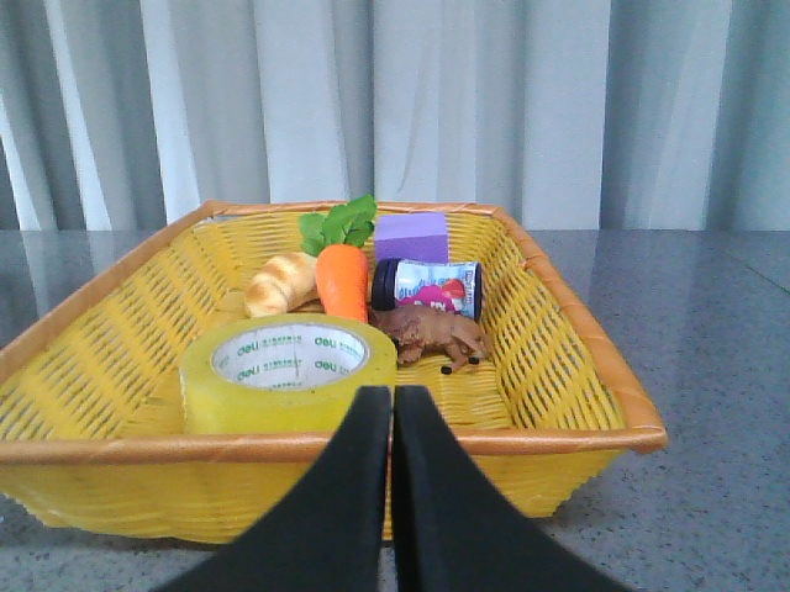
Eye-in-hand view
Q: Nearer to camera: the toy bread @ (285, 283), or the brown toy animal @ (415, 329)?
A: The brown toy animal.
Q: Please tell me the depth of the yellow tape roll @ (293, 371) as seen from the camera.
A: 35.7 centimetres.
